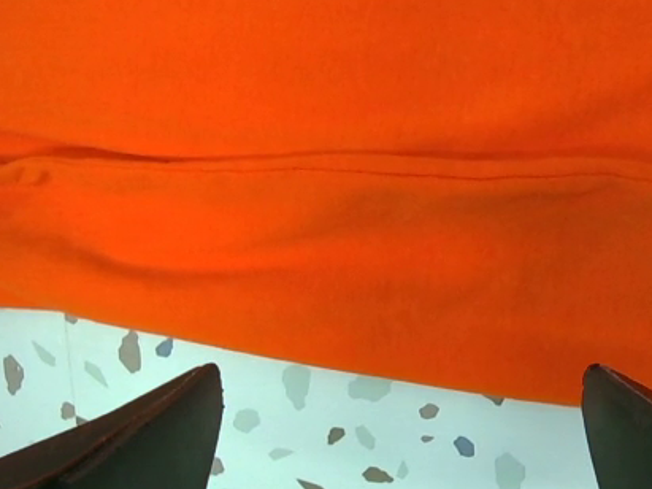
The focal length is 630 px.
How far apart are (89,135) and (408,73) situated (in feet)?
0.45

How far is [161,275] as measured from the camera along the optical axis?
0.27m

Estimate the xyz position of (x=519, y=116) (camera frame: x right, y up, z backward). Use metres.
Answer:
(0.067, 0.044, -0.213)

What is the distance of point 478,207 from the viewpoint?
22.3cm

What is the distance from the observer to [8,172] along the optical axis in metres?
0.29

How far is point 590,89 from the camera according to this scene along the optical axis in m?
0.20

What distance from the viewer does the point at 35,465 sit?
0.09m

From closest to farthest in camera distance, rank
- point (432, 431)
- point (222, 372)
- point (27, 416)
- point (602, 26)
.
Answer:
point (602, 26) → point (432, 431) → point (222, 372) → point (27, 416)

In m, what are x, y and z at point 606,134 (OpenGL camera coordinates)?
(0.094, 0.037, -0.203)

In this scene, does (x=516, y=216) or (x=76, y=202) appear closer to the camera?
(x=516, y=216)

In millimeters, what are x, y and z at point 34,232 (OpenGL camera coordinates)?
(-127, 4, -292)

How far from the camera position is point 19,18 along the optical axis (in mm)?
278

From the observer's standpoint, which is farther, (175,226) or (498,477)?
(175,226)

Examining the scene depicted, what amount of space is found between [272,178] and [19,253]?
0.13m

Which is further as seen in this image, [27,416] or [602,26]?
[27,416]

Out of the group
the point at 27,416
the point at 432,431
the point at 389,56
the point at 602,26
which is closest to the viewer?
the point at 602,26

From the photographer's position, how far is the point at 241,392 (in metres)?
0.28

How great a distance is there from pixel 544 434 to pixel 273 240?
5.19 inches

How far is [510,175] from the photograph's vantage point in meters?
0.22

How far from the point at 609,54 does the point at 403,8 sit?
72 millimetres

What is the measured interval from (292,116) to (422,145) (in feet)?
0.17

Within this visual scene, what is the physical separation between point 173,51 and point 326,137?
6.9 centimetres

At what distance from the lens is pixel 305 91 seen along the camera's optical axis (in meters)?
0.24
